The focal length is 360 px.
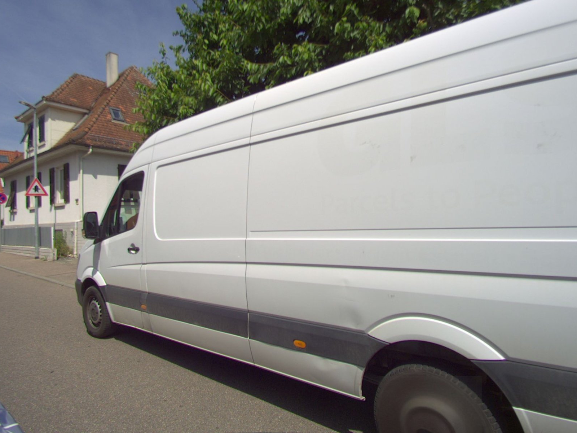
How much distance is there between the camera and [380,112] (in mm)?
2298

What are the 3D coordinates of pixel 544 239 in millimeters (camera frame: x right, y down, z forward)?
(1174, 103, 1731)

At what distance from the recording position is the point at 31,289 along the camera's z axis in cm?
814

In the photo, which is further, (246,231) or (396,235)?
(246,231)

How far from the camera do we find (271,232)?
2763 mm

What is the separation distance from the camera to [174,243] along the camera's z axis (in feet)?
11.2

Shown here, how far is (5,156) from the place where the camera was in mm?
39859

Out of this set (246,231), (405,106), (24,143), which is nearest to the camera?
(405,106)

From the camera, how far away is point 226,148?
3.14 metres

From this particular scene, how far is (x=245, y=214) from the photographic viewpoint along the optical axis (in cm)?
294

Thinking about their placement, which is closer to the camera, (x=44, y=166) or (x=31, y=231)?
(x=31, y=231)

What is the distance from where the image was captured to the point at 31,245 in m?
15.3

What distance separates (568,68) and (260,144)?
1.90 meters

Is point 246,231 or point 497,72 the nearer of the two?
point 497,72

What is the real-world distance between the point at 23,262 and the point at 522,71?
1665 cm

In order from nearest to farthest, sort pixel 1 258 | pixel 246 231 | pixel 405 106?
pixel 405 106, pixel 246 231, pixel 1 258

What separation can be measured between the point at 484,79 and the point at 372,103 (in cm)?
62

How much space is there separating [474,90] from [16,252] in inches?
792

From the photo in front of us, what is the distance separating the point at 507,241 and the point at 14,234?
20848mm

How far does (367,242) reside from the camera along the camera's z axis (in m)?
2.25

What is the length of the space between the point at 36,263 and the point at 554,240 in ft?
51.0

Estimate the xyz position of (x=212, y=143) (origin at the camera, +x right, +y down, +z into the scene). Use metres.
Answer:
(-0.70, -0.65, 3.24)

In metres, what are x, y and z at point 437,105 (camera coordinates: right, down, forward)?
(0.84, -0.61, 2.09)
